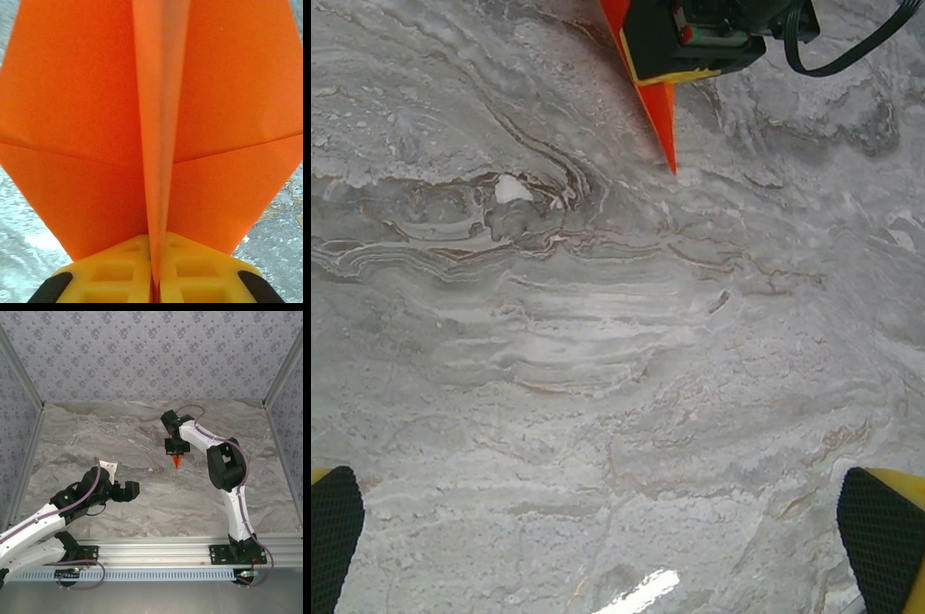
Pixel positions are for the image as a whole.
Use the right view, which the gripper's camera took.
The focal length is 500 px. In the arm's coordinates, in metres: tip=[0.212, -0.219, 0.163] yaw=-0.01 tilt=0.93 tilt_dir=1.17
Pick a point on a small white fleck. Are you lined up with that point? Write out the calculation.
Small white fleck: at (512, 189)
Where the gripper would land if lowered vertically: (446, 505)
Offset right in the picture ~ 0.018 m
Offset up in the picture ~ 0.166 m
Picture right, in the arm's axes = (cos(yaw), sin(yaw)) = (cos(-0.01), sin(-0.01)) = (1.000, -0.010)
Picture up, in the arm's axes = (-sin(yaw), cos(yaw)) = (0.010, 1.000)
Move = offset right * picture right + offset up * picture up = 0.018 * (1.000, -0.010) + 0.166 * (0.010, 1.000) = (0.020, 0.166) m
Target = tip + move = (0.212, -0.219) + (0.020, 0.166) = (0.232, -0.053) m
Distance to move = sqrt(0.020**2 + 0.166**2) = 0.167 m
Lined up (within 0.02 m)? 0.167 >= 0.02, so no
